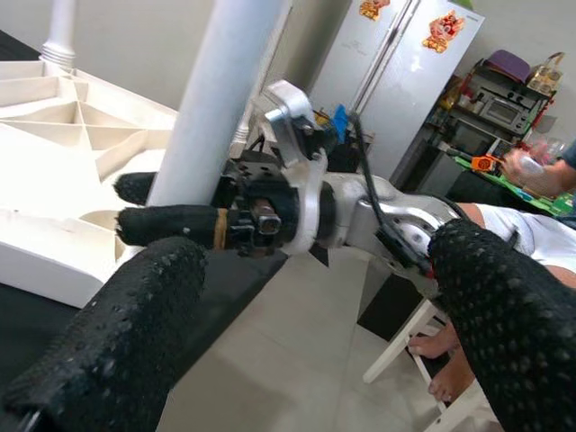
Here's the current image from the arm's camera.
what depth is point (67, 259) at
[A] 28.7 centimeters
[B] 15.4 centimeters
A
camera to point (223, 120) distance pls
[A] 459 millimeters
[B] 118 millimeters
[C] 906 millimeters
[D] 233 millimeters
D
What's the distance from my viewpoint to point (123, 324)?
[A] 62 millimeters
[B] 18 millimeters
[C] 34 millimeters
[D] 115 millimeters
A
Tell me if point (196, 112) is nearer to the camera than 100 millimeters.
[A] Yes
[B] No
B
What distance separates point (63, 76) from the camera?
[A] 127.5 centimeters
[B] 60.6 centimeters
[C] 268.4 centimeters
B
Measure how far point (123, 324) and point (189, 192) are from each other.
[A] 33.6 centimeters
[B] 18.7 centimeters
B
